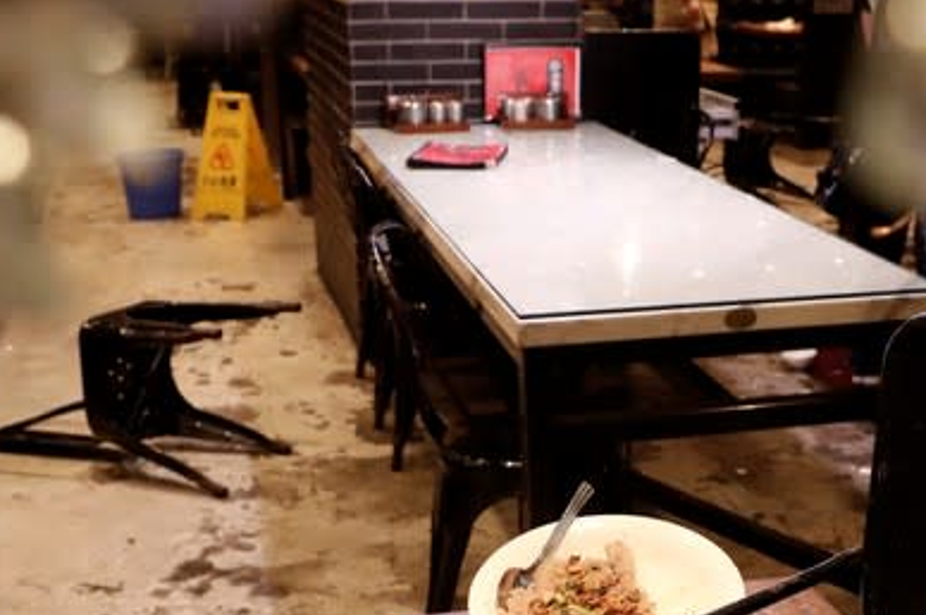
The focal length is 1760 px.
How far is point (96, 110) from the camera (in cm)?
47.4
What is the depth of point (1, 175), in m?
0.47
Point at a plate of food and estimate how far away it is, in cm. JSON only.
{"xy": [607, 592], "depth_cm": 162.5}
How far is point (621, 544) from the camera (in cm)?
169.2
